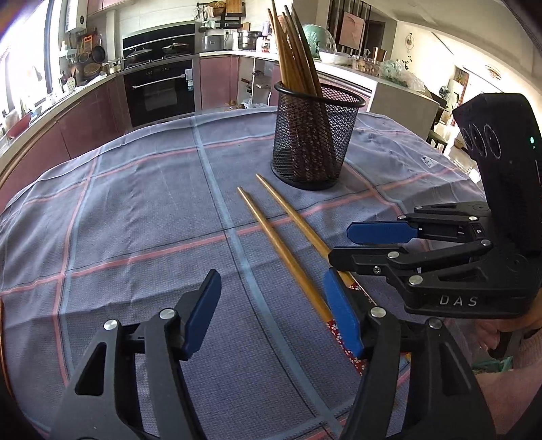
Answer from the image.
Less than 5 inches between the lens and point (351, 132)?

no

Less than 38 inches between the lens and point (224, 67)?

no

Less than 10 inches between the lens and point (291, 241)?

yes

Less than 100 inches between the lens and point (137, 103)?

yes

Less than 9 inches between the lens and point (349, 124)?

yes

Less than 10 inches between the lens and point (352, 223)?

yes

